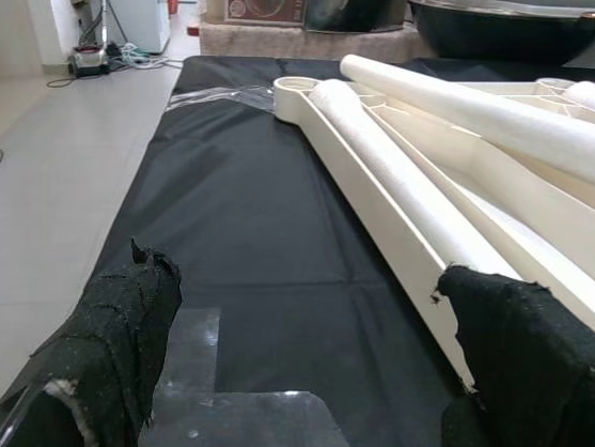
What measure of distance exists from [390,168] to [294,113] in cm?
18.4

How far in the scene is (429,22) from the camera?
80.5 centimetres

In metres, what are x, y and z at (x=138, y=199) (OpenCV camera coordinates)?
(-0.114, -0.017, 0.312)

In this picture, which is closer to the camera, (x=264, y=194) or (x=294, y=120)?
(x=264, y=194)

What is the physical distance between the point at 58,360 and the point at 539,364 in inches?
2.86

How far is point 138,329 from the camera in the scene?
7.6 cm

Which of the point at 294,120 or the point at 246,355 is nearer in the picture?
the point at 246,355

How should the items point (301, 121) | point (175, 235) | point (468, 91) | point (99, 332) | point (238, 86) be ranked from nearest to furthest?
point (99, 332) < point (175, 235) < point (468, 91) < point (301, 121) < point (238, 86)

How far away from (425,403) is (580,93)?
448 mm

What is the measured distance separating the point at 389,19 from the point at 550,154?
2.977ft

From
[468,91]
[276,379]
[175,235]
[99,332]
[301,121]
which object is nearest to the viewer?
[99,332]

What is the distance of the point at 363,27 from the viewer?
1039 mm

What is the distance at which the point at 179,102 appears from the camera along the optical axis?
1.618 ft

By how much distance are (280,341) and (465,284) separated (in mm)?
131

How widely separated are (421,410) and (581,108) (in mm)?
431

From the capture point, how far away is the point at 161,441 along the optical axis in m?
0.16

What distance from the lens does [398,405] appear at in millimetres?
184

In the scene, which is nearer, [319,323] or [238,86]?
[319,323]

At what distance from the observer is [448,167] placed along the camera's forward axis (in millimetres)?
383

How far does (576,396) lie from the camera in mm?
63

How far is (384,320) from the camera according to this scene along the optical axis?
22.6 cm

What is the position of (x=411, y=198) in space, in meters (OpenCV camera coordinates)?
(0.070, -0.015, 0.270)

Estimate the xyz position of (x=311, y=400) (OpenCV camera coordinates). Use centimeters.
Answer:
(0.6, 7.4, 18.4)
